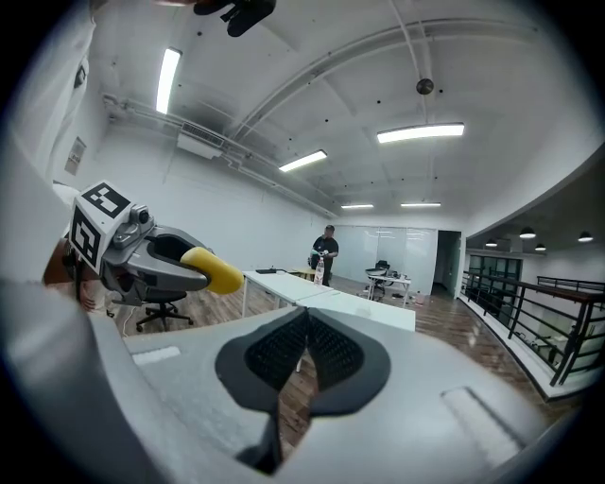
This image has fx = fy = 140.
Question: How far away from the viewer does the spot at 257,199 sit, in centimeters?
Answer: 401 centimetres

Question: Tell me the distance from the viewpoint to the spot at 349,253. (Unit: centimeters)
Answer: 602 centimetres

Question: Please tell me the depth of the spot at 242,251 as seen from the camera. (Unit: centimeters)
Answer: 378 centimetres

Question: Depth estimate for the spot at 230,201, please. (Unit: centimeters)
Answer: 343 centimetres

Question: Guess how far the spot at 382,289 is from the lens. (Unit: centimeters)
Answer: 418 centimetres

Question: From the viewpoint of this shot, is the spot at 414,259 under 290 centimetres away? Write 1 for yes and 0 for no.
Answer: 0

